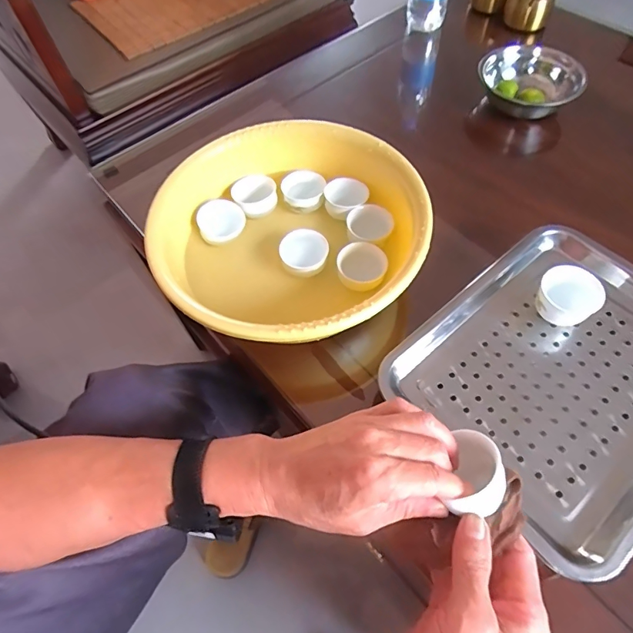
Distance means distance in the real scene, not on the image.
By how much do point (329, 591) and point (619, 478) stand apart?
1232 mm

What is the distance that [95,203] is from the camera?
1.45 meters

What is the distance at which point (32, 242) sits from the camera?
149.2 cm

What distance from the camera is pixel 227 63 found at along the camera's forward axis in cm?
106.0

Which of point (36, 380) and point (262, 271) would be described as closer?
point (262, 271)

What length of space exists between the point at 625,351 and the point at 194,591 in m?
0.81

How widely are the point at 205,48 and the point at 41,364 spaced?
0.96 m

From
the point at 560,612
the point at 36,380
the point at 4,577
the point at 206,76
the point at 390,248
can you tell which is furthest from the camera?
the point at 36,380

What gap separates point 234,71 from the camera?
1.09 metres

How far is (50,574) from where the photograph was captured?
1.141ft

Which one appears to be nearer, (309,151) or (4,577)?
(4,577)

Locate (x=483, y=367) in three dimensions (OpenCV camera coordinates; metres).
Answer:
(0.164, 0.050, 0.427)

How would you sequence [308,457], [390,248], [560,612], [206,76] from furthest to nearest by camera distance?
[206,76], [390,248], [560,612], [308,457]

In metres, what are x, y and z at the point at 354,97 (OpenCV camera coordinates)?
(0.070, -0.405, 0.809)

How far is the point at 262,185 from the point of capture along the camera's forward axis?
0.55 meters

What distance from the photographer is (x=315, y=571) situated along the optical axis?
4.416ft

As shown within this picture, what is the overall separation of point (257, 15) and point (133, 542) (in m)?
1.16

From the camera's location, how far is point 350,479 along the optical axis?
0.900 feet

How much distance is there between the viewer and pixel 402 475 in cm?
27.3

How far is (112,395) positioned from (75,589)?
0.521 ft

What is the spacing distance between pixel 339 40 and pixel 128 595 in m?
0.86

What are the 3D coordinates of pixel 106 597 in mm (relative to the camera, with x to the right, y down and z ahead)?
(-188, 251, 392)

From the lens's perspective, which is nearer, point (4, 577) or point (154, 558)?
point (4, 577)
